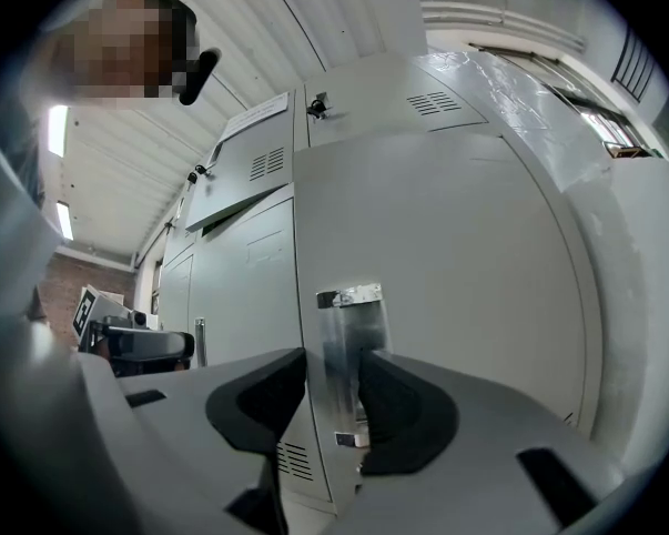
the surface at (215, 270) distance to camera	0.264 metres.
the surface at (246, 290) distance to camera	0.219 metres.
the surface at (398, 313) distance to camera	0.131 metres.
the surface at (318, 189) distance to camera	0.207 metres.
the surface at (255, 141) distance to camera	0.300 metres.
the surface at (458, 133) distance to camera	0.149 metres.
